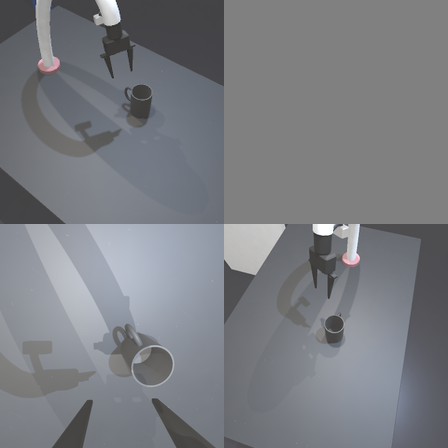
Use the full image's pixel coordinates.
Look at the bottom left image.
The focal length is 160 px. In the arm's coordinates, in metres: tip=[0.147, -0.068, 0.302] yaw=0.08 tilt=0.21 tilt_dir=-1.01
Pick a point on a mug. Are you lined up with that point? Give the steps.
Mug: pixel (148, 361)
Spot straight below the gripper: (106, 345)
Error right in the image ≈ 0.092 m
Error up in the image ≈ -0.036 m
Image right, in the arm's axes = (cos(yaw), sin(yaw)) = (cos(0.08), sin(0.08)) = (0.997, 0.080)
Image up, in the arm's axes = (-sin(yaw), cos(yaw)) = (-0.080, 0.997)
Move = error right * image right + error up * image up = 0.092 * (0.997, 0.080) + (-0.036) * (-0.080, 0.997) = (0.095, -0.029) m
New position = tip + move = (0.147, -0.068) + (0.095, -0.029) = (0.242, -0.097) m
Length of the move = sqrt(0.095^2 + (-0.029)^2) = 0.099 m
Lined up (within 0.02 m)? 0.099 >= 0.02, so no
